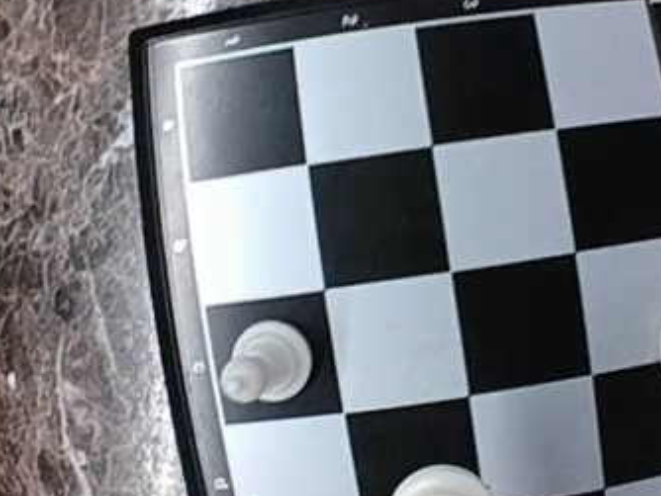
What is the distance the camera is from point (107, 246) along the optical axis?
195 millimetres

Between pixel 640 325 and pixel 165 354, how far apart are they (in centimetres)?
12.3

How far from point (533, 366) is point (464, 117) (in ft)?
0.213

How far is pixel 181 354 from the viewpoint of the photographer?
17.4 centimetres

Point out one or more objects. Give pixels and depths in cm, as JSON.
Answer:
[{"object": "board", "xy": [499, 198], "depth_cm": 16.3}]

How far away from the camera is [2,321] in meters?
0.200

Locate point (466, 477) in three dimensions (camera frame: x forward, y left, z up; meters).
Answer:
(0.113, -0.023, -0.040)

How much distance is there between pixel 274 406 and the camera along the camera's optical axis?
170 mm

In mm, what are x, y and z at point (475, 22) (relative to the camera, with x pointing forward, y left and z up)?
(165, -37, 58)

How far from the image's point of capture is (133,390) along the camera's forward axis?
0.194 m

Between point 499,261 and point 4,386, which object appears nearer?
point 499,261

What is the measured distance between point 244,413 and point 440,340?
0.176 ft

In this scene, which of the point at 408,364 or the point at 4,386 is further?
the point at 4,386

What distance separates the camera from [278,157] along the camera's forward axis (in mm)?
171

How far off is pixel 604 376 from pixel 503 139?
0.066 metres

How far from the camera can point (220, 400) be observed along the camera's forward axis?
0.172 metres

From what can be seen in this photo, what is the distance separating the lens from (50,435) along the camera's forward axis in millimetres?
198
